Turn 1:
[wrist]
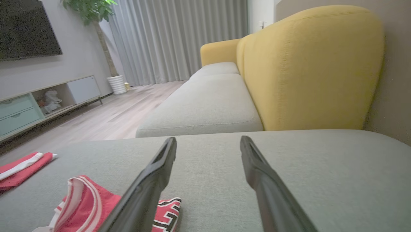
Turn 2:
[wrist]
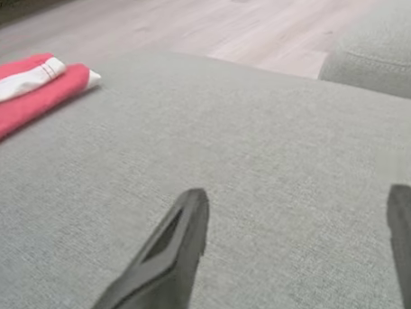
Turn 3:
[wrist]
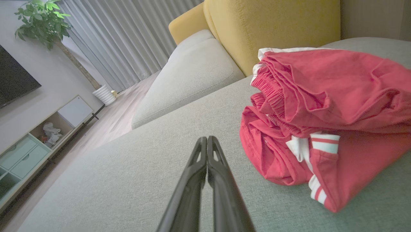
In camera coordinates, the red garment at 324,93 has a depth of 0.5 feet.
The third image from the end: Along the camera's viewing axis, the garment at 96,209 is 0.8 feet out.
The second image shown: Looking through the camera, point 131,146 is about 1.2 feet away.
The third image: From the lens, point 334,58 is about 0.6 feet away.
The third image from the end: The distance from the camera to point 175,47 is 11.6 feet.
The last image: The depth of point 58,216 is 1.1 feet.
